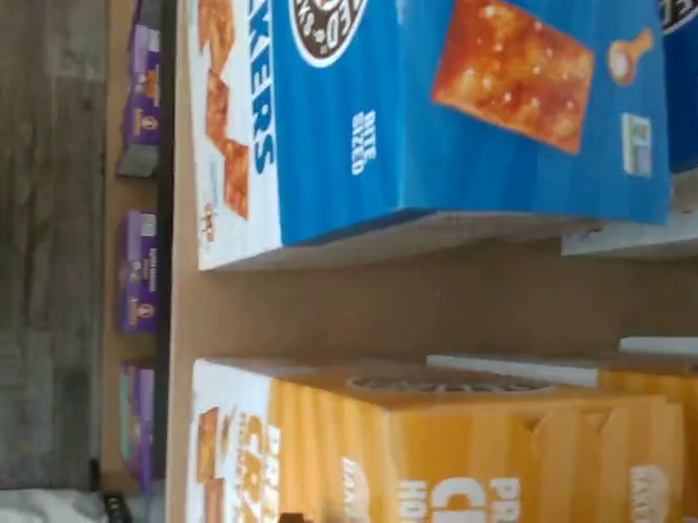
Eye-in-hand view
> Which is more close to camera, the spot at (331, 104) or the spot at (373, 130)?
The spot at (373, 130)
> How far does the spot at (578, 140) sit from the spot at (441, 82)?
Roughly 3.2 cm
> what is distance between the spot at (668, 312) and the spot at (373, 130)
Roughly 37.0 cm
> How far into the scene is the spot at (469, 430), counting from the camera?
Roughly 12.2 cm
